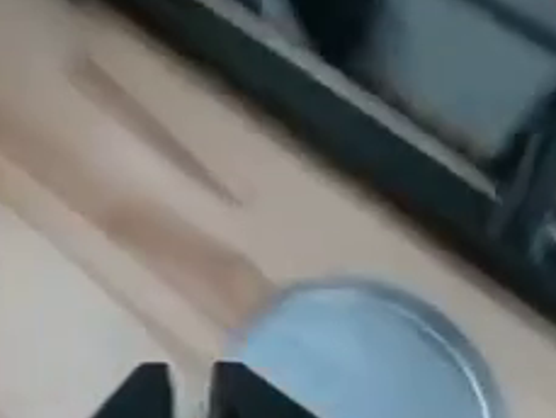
From the camera, how far is pixel (149, 241)? Reply in plain English.
Maybe 0.311 m.
Does pixel (125, 25) lie beyond 0.21 m of the camera? True or false?
True
Which one is closer up, pixel (6, 312) or pixel (299, 144)? Reply in plain English.
Pixel (6, 312) is in front.
How far is pixel (149, 241) away from pixel (125, 25)? Reply in plain English.
My estimate is 0.117 m.
Check whether the distance from the camera to pixel (554, 234) is below 0.43 m. True or false?
True
